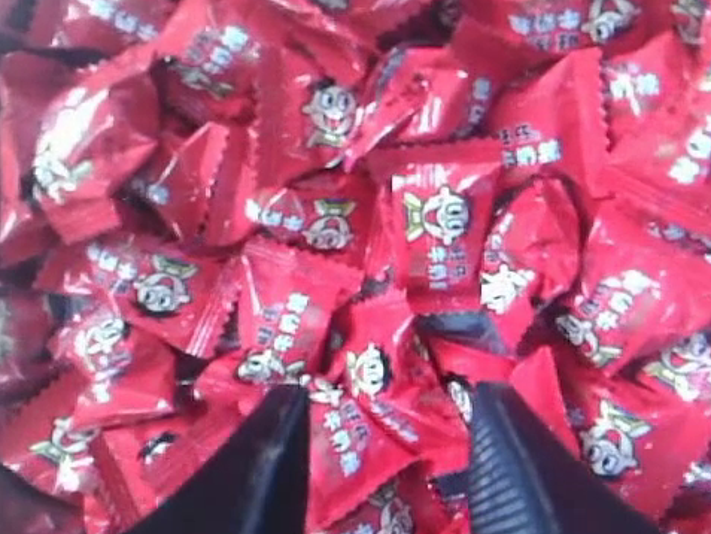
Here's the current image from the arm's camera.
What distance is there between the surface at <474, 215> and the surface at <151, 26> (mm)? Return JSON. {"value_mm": 81}
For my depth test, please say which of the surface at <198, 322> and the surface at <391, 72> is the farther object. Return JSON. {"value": "surface at <198, 322>"}
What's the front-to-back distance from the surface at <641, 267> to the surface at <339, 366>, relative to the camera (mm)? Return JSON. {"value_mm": 23}
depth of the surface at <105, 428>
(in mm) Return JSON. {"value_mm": 178}
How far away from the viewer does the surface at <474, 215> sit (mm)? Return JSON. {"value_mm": 159}
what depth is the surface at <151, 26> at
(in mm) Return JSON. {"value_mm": 160}
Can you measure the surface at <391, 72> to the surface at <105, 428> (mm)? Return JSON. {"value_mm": 105}
